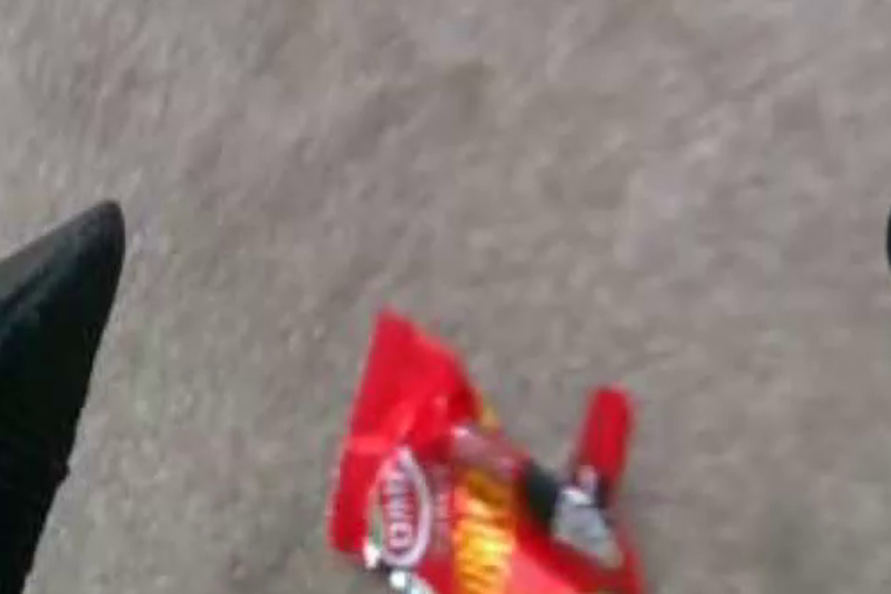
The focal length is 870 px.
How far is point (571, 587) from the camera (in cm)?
18.3
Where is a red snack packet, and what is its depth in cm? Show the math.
Pixel: (512, 555)
Endpoints: (335, 484), (641, 591)
Size in pixels = sqrt((641 - 335)**2 + (591 - 484)**2) = 324 px
Actual size ~ 7.1 cm
Distance from the camera = focal length * actual size / size in pixels = 870 * 7.1 / 324 = 19.1 cm
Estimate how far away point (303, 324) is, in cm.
22.3
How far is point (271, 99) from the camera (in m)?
0.244
